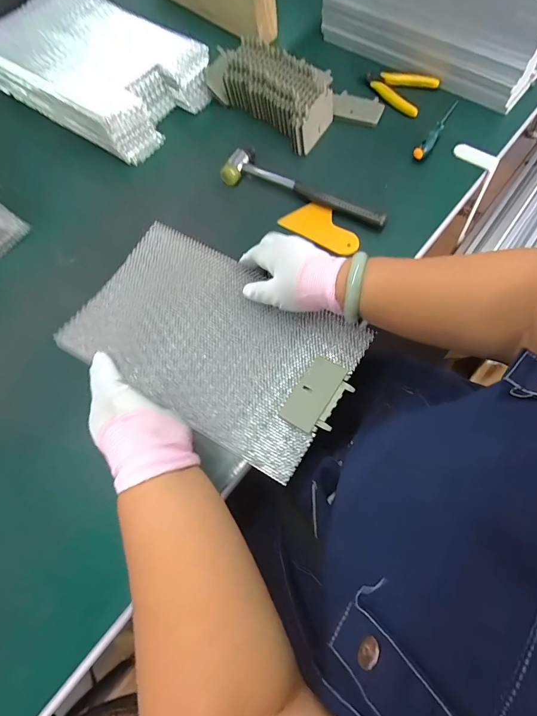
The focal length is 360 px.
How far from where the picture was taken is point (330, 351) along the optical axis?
0.418 meters

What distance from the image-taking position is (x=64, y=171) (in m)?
0.626

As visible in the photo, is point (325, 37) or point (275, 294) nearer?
point (275, 294)

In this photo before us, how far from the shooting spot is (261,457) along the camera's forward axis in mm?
376

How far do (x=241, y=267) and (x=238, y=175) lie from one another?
154 millimetres

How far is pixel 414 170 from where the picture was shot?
0.576 metres

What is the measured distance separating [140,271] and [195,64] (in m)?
0.343

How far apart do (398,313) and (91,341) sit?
0.364 m

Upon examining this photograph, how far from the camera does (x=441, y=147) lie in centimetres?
54.8

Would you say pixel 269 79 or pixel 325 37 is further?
pixel 325 37

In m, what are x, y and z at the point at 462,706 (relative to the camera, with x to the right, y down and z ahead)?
(0.073, 0.132, 0.116)

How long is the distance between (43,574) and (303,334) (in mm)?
392

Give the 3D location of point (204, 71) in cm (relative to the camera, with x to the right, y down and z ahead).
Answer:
(-9.1, -42.6, 61.1)

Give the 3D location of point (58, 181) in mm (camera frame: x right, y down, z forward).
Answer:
(-317, -263, 622)

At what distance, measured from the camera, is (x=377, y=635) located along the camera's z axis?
0.538 feet

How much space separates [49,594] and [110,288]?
35.9 centimetres

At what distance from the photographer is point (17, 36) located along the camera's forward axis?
65.0cm

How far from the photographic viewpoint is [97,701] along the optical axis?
1.923 ft

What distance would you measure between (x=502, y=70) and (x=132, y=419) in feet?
2.120

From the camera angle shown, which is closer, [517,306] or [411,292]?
[517,306]

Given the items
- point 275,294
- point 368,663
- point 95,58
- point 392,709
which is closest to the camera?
point 392,709

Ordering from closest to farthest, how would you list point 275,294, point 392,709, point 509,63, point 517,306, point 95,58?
1. point 392,709
2. point 517,306
3. point 275,294
4. point 509,63
5. point 95,58

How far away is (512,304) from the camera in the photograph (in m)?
0.299
